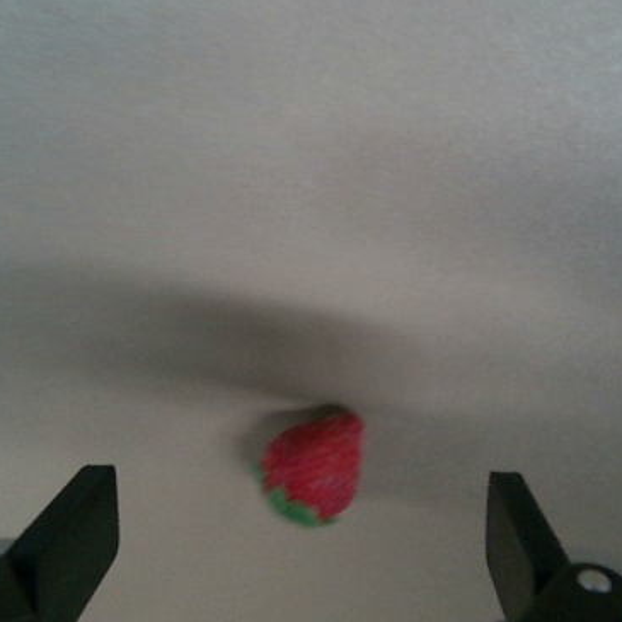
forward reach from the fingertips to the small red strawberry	4 cm
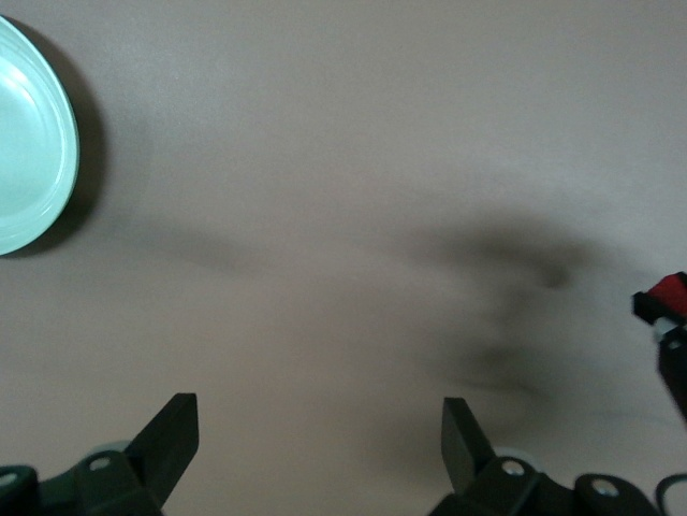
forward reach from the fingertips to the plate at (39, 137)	18 cm
